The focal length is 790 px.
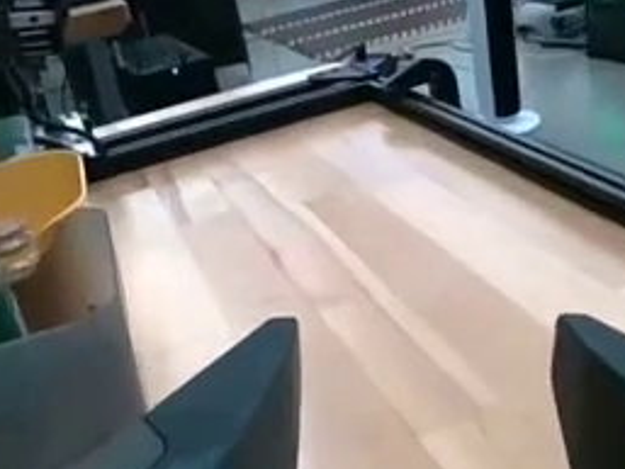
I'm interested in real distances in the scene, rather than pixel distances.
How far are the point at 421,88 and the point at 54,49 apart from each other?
1.113 feet

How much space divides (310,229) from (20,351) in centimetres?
23.3

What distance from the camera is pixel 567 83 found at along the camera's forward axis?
101.27 inches

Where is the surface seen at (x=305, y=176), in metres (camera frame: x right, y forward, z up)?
(-0.005, 0.612, 0.046)

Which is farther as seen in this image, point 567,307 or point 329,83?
point 329,83

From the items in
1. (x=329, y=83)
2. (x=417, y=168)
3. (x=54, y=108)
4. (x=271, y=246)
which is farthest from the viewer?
(x=329, y=83)

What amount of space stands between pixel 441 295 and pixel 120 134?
0.430 m

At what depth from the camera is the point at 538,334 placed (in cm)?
38.2

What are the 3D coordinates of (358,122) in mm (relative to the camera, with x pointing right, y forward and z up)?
(42, 699, 100)

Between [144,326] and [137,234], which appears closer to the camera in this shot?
[144,326]

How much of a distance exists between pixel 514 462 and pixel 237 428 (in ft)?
0.874

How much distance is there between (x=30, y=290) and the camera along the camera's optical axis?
464mm

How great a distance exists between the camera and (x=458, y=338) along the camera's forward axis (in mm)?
391

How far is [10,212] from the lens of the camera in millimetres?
574

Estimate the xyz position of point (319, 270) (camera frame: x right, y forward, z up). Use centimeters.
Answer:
(0.5, 47.7, -2.2)

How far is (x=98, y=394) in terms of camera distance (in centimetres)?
36.2

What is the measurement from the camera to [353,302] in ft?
1.441

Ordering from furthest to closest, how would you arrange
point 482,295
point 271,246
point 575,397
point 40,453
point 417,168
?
point 417,168 > point 271,246 > point 482,295 > point 40,453 > point 575,397

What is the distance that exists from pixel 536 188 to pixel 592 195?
4.2 cm

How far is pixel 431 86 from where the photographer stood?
0.755 meters

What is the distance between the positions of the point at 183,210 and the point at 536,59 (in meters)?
2.532

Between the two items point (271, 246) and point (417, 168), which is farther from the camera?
point (417, 168)

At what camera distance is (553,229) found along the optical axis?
0.466m
